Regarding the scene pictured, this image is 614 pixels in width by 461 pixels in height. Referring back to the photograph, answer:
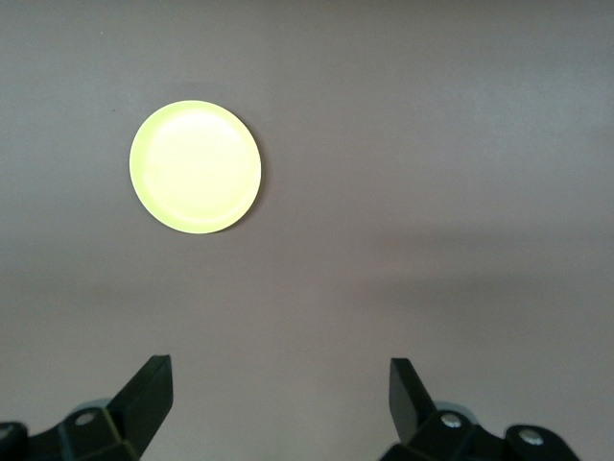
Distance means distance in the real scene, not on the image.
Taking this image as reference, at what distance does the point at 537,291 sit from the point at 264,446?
1.646ft

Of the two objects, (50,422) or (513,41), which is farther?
(50,422)

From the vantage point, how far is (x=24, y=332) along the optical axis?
1.882ft

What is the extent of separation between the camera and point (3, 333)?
57.4cm

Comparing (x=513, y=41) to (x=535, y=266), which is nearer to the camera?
(x=513, y=41)

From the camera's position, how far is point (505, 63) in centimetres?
51.2

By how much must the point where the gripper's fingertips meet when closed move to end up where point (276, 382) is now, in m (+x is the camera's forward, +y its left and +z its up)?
(0.425, 0.041, -0.180)

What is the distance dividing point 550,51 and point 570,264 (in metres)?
0.31

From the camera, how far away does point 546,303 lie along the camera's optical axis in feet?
1.87

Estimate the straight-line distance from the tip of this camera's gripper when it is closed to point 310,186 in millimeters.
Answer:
396

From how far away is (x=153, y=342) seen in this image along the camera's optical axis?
22.73 inches

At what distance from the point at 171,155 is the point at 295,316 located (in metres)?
0.30

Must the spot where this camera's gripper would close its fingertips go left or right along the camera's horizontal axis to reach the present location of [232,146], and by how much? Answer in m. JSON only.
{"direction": "left", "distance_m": 0.097}

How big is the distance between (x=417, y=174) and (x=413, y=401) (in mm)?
459

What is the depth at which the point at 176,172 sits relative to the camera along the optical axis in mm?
529

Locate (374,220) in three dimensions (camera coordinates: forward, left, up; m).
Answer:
(0.548, -0.096, 0.017)

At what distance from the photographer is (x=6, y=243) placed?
1.804 feet

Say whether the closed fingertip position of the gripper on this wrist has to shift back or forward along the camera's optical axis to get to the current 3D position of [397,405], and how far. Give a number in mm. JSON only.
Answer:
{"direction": "back", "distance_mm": 27}

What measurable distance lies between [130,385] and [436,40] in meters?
0.55

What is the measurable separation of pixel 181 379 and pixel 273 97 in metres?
0.46

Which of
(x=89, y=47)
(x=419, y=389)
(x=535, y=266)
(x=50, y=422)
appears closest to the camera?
(x=419, y=389)

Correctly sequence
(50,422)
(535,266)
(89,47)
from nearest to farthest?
(89,47) → (535,266) → (50,422)

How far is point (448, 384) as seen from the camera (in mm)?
591

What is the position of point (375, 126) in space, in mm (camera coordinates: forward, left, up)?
(526, -94, 150)

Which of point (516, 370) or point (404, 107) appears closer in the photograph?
point (404, 107)

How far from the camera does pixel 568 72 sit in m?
0.52

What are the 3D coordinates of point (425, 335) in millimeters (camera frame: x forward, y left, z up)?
(578, -181, -162)
